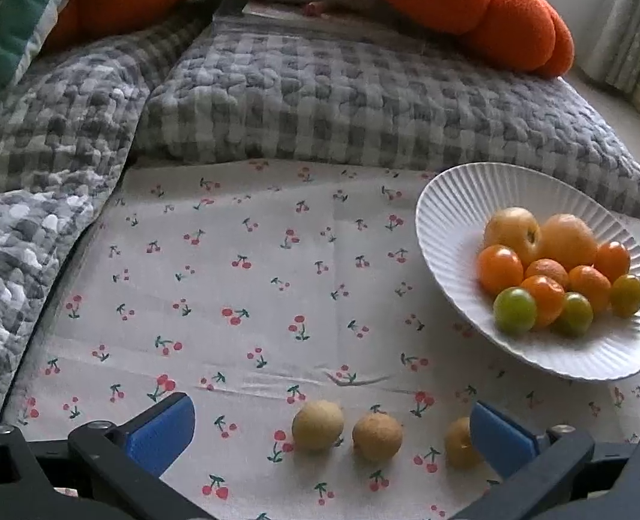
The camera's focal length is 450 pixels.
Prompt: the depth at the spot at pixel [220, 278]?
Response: About 30.2 cm from the camera.

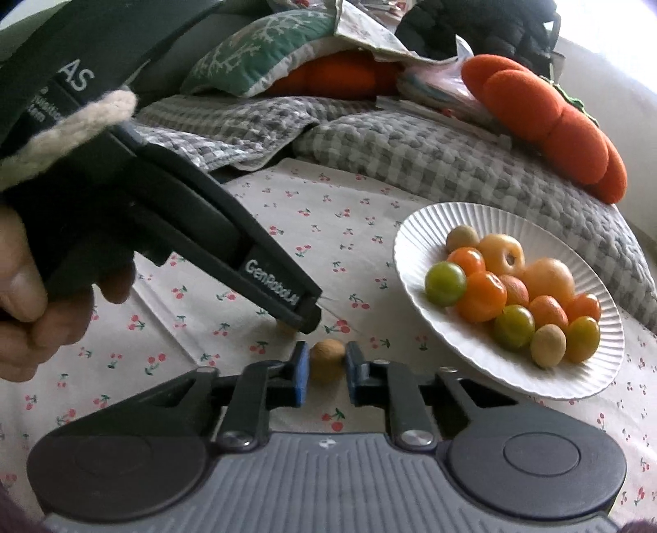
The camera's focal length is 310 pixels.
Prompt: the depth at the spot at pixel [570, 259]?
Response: About 23.1 cm from the camera.

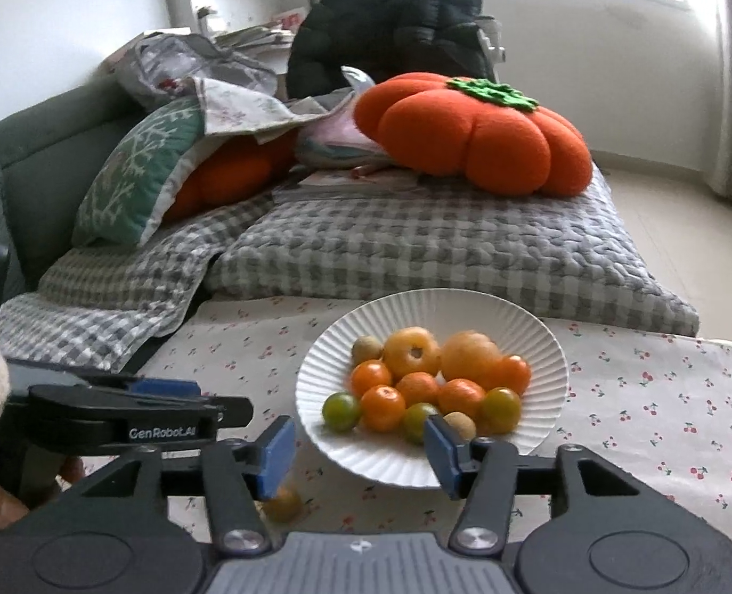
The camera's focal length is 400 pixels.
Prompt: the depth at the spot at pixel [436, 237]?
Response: About 44.3 cm from the camera.

